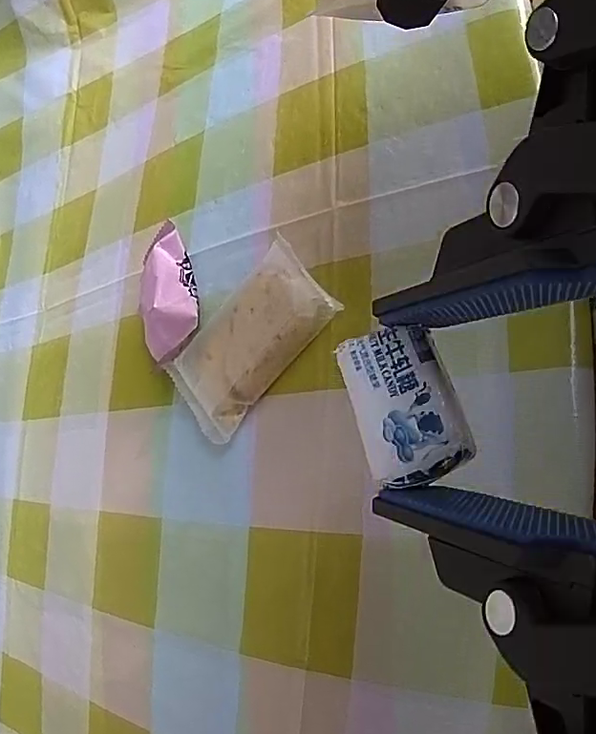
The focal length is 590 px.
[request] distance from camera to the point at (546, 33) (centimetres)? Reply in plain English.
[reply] From the lens, the point at (546, 33) is about 6.8 cm away.
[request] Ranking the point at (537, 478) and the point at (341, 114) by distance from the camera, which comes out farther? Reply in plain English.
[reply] Of the point at (537, 478) and the point at (341, 114), the one with the larger depth is the point at (341, 114).
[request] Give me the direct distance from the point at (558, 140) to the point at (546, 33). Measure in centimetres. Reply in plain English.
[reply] Taking depth into account, the point at (558, 140) and the point at (546, 33) are 1.7 cm apart.
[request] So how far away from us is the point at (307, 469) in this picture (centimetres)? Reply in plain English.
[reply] In camera coordinates, the point at (307, 469) has a depth of 23.7 cm.
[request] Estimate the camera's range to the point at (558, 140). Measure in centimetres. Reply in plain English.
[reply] The point at (558, 140) has a depth from the camera of 6.9 cm.
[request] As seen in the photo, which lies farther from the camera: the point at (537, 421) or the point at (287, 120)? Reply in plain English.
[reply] Of the point at (537, 421) and the point at (287, 120), the more remote from the camera is the point at (287, 120).
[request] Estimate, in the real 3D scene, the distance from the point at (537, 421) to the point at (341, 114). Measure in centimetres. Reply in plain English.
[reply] Straight-line distance, the point at (537, 421) to the point at (341, 114): 17.6 cm.
